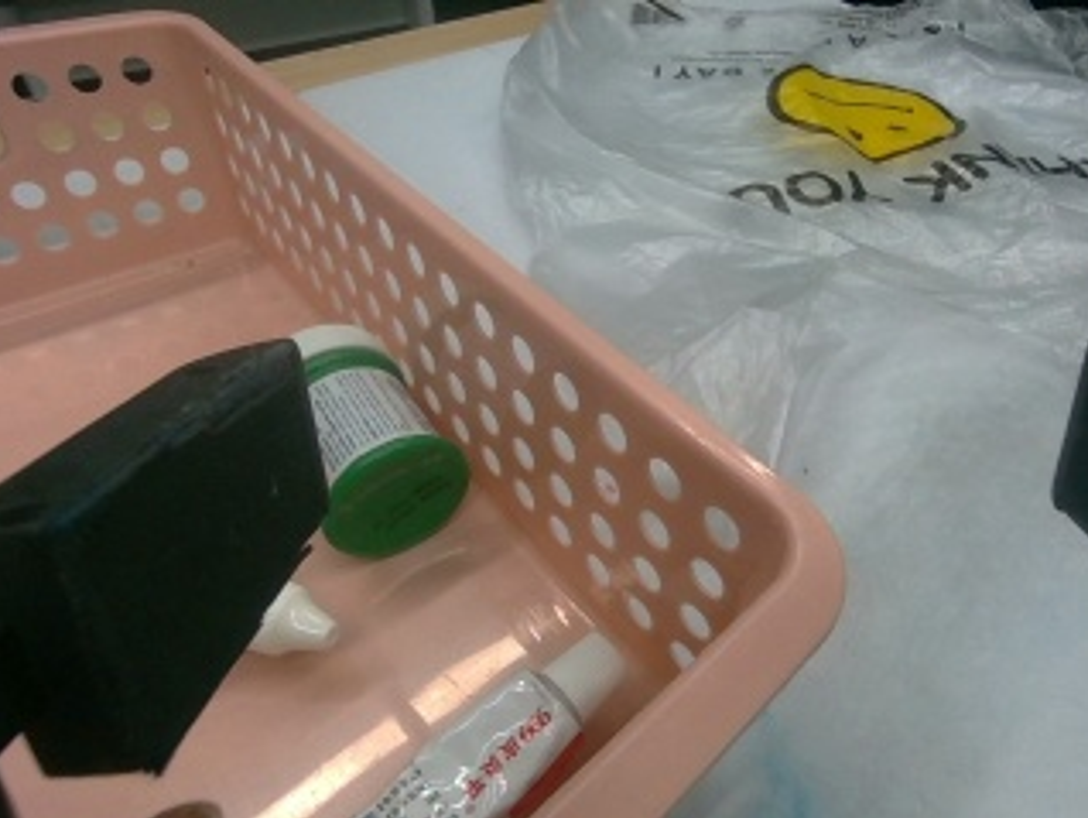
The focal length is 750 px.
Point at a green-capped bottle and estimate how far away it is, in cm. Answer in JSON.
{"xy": [378, 463], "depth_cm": 17.9}
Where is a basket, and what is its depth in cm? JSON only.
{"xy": [648, 463], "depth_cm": 14.4}
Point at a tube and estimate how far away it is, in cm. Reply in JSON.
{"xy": [494, 754], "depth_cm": 15.2}
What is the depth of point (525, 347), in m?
0.16
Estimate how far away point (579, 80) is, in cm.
42.1
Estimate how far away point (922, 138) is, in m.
0.40
